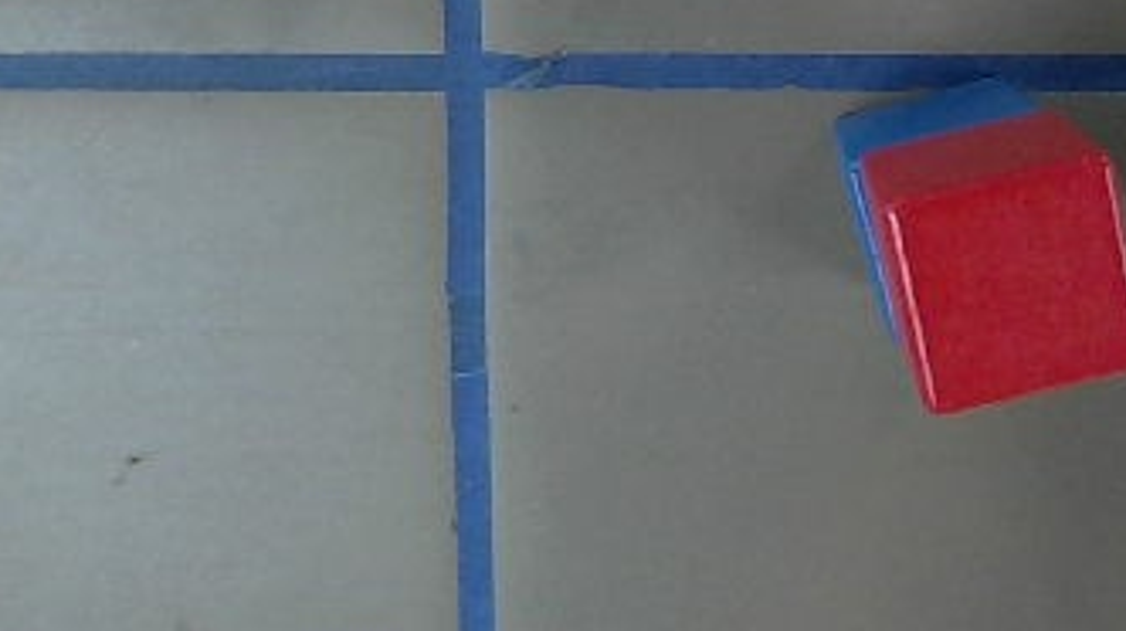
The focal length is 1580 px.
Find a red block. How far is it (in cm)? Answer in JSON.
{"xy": [1005, 245], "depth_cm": 33.0}
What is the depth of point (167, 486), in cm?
43.9
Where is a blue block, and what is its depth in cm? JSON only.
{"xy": [975, 103], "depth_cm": 39.6}
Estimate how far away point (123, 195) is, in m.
0.422
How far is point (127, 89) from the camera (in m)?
0.417
